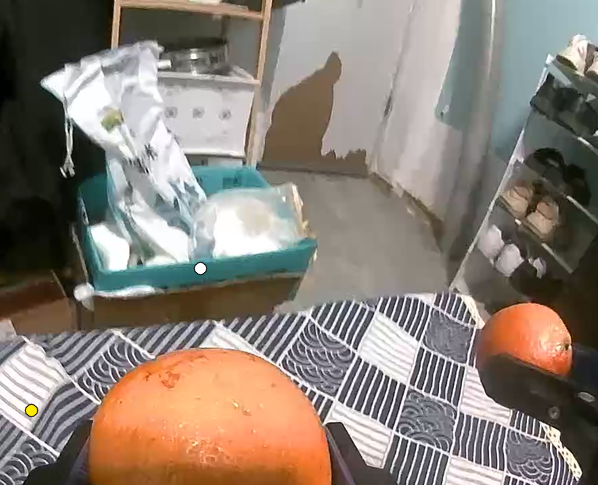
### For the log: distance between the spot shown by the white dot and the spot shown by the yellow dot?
32cm

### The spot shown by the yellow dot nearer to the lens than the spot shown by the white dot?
Yes

